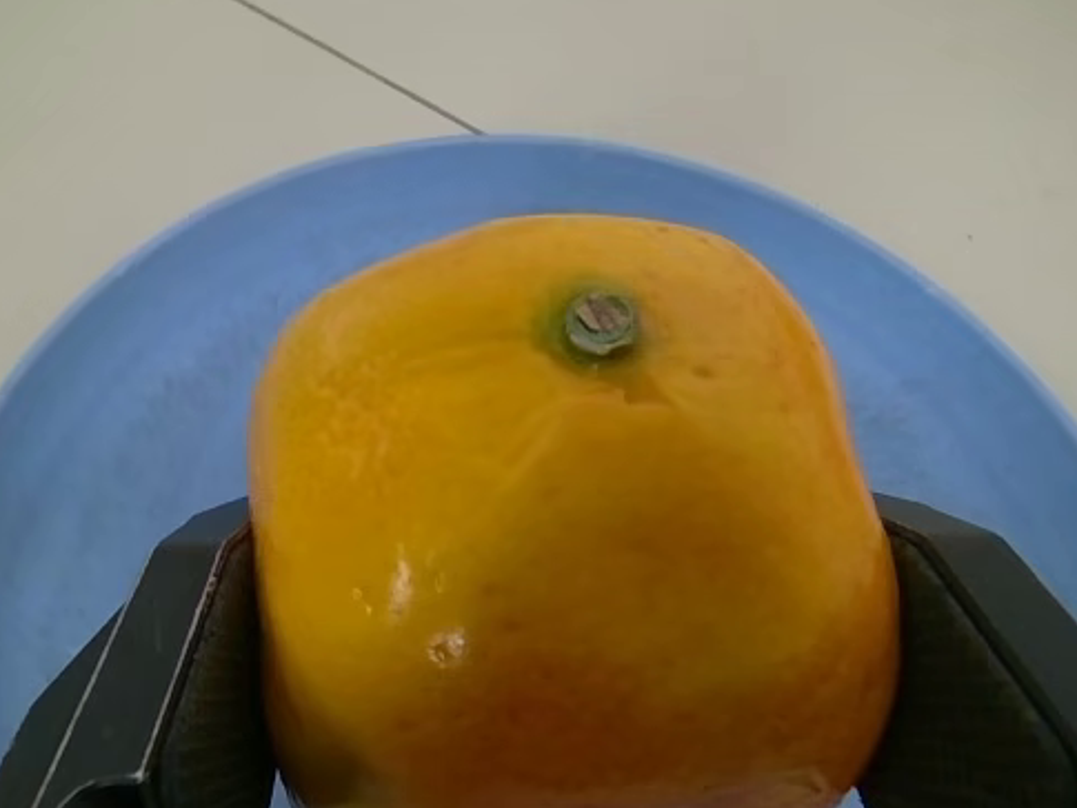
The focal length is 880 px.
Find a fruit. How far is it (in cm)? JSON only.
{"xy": [580, 589], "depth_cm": 6.5}
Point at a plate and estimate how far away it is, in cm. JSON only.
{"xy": [112, 438], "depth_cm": 16.0}
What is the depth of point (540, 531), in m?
0.066
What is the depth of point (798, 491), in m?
0.069
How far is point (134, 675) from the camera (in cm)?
6.5
